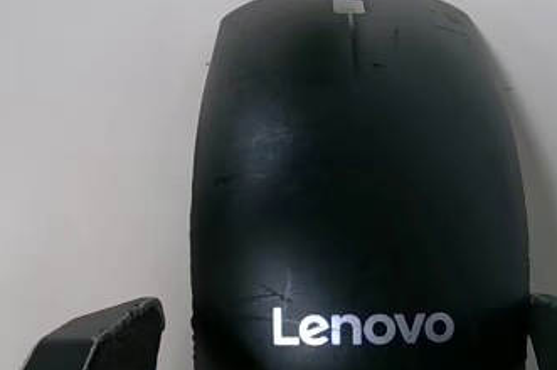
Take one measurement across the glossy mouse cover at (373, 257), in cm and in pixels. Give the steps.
Actual size ≈ 5.3 cm
Opposite edges: (192, 257), (527, 257)
Size in the image = 527 − 192 = 335 px
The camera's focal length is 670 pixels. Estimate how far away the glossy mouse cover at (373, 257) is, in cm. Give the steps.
Depth = focal length × actual size / size in the image = 670 × 5.3 / 335 = 10.6 cm
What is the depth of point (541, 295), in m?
0.104
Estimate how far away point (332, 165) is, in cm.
10.2
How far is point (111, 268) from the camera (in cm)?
12.5
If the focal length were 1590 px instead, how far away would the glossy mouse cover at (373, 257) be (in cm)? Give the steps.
Depth = focal length × actual size / size in the image = 1590 × 5.3 / 335 = 25.2 cm
